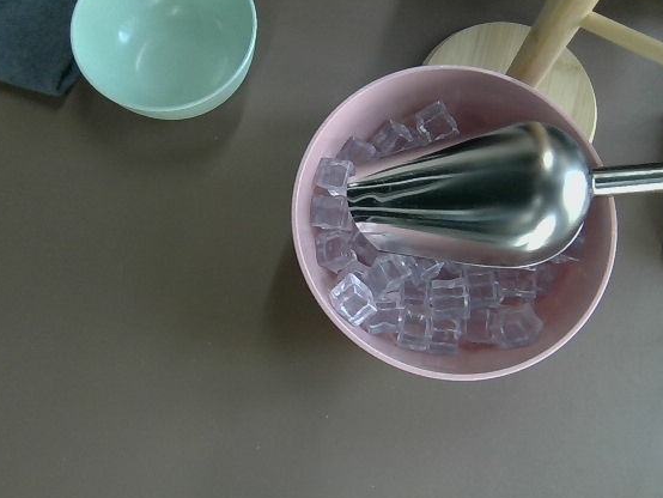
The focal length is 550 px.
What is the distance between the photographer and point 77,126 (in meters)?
0.45

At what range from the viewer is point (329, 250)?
363 millimetres

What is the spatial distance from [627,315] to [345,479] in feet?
0.81

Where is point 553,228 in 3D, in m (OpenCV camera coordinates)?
(0.130, -0.012, 0.321)

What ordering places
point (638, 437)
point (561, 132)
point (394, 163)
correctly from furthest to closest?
point (638, 437) → point (394, 163) → point (561, 132)

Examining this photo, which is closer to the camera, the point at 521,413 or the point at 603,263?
the point at 603,263

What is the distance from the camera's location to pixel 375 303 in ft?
1.17

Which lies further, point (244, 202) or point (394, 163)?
point (244, 202)

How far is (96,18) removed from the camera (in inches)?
16.54

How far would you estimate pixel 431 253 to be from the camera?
1.156 feet

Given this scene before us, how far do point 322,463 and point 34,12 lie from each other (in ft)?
1.41

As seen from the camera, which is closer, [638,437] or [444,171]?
[444,171]

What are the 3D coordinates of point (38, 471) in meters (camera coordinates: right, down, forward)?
(-0.208, 0.158, 0.398)

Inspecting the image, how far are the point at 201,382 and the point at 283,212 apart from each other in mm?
142

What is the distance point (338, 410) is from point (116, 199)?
0.24 m

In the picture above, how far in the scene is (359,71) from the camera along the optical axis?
460 mm

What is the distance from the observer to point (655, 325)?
1.361 feet

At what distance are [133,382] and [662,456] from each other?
1.285 ft

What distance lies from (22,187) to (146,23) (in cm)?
16.2

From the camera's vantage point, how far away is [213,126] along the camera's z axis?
45.1 centimetres

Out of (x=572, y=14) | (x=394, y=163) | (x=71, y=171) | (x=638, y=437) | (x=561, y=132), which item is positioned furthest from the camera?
(x=71, y=171)

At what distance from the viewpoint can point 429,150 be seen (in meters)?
0.36

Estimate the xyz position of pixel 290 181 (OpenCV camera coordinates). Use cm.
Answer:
(-3.3, -5.4, 44.1)
